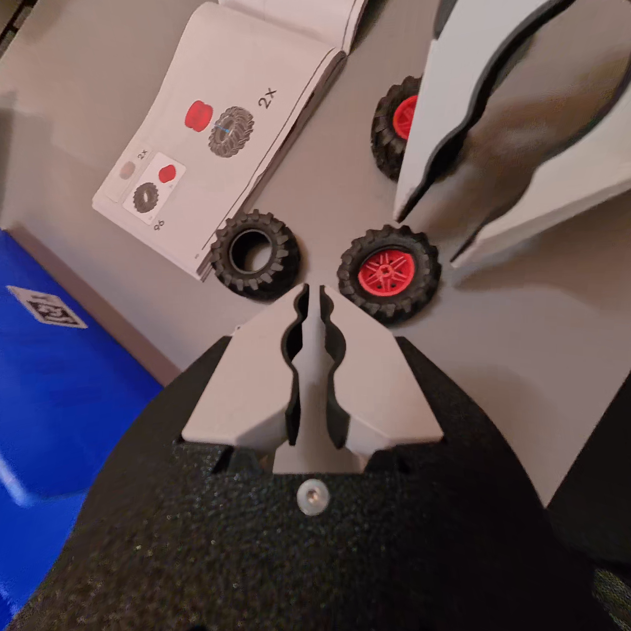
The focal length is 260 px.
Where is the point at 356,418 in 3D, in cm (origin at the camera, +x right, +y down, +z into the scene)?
(1.1, 2.7, 6.8)

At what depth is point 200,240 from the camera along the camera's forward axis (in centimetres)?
19.4

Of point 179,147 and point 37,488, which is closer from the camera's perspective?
point 37,488

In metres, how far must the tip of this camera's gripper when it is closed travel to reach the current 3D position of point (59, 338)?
0.155

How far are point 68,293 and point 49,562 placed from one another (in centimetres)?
19.7

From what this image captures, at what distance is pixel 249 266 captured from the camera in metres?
0.189

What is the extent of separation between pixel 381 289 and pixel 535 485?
0.133 metres

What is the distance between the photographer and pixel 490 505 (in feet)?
0.172

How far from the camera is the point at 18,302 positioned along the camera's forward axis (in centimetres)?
16.1

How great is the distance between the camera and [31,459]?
88 mm

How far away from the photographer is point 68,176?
232mm

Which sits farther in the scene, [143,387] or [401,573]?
[143,387]

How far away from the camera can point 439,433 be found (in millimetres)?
65

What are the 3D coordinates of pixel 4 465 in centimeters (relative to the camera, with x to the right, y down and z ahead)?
(-9.7, 4.7, 8.3)

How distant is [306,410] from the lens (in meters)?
0.169

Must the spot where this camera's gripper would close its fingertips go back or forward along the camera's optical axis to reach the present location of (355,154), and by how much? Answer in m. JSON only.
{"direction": "forward", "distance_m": 0.032}

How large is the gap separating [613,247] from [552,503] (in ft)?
0.606

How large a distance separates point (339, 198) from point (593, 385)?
0.596 ft

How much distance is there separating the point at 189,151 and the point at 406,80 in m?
0.161

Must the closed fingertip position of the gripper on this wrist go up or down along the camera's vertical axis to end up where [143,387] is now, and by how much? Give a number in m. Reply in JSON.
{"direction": "down", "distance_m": 0.061}

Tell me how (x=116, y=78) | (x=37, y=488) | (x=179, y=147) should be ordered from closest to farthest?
1. (x=37, y=488)
2. (x=179, y=147)
3. (x=116, y=78)

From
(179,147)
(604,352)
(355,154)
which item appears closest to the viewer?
(604,352)

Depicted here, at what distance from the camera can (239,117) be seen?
7.87 inches

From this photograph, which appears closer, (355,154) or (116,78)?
(355,154)

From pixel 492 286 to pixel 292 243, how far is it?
124 mm

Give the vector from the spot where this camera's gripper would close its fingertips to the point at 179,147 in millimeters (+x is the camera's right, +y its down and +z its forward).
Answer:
(-108, -119, 57)

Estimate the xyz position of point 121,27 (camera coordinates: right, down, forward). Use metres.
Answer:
(-0.178, -0.264, 0.242)
